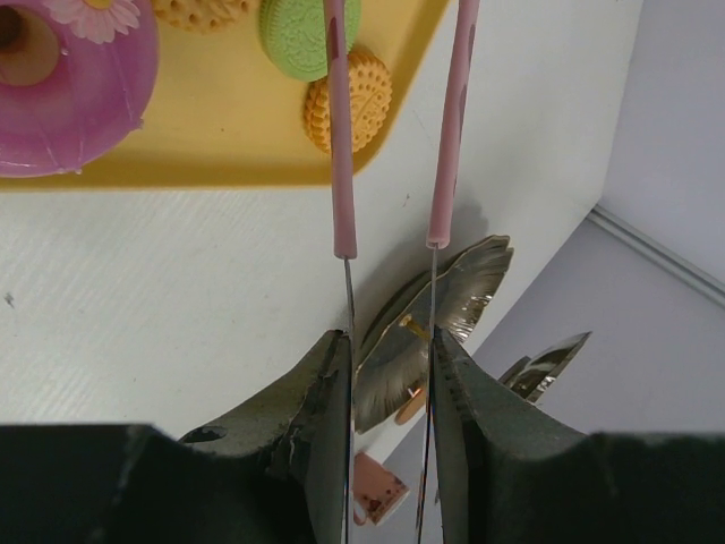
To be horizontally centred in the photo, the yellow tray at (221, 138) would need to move right.
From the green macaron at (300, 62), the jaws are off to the right as seen in the photo.
